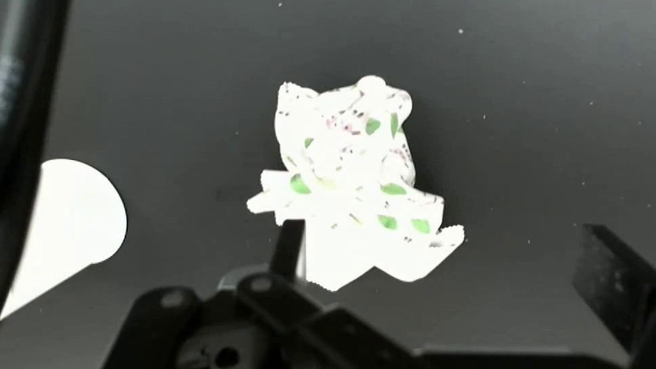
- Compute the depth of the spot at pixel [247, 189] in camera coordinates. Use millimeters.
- It's roughly 384 mm from the lens.
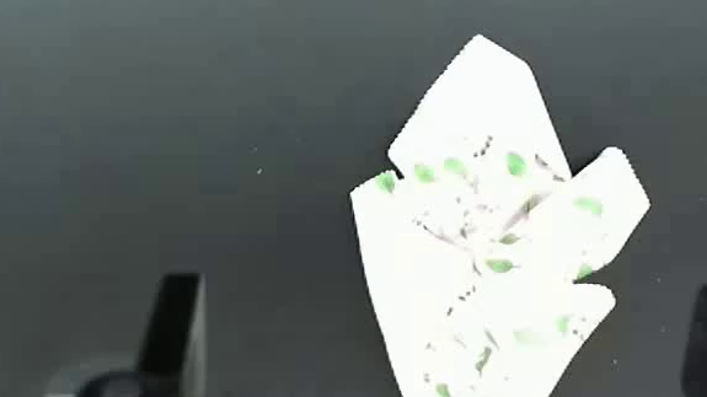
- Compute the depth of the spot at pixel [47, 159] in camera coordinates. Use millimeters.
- It's roughly 504 mm from the lens.
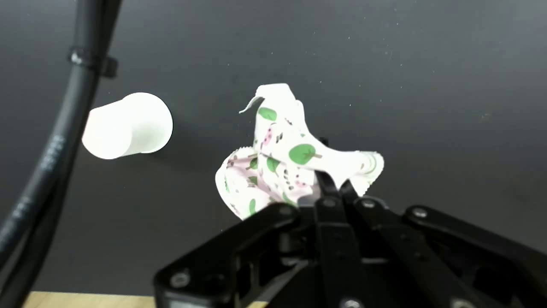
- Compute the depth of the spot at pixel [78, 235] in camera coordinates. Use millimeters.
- It's roughly 515 mm from the lens.
